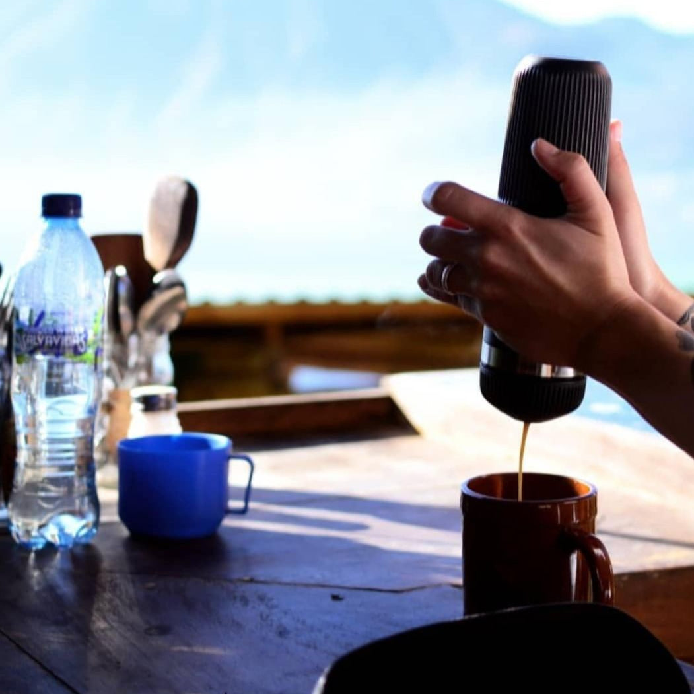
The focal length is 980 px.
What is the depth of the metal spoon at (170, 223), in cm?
128.8
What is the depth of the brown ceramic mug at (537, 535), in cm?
63.8
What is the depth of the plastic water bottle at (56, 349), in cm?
106.0
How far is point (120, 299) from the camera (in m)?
1.285
